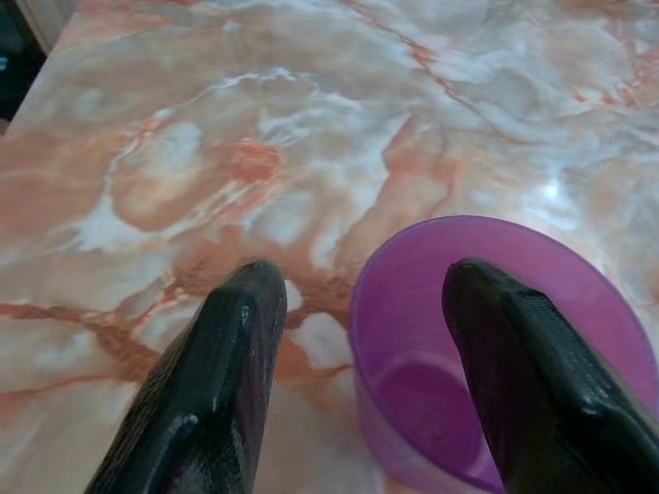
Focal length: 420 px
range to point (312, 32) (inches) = 15.1
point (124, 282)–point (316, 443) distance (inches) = 4.9
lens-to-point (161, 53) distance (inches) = 13.9
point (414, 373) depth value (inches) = 7.2
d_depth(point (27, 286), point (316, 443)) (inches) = 1.6
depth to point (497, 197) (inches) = 10.1
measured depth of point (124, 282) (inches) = 8.3
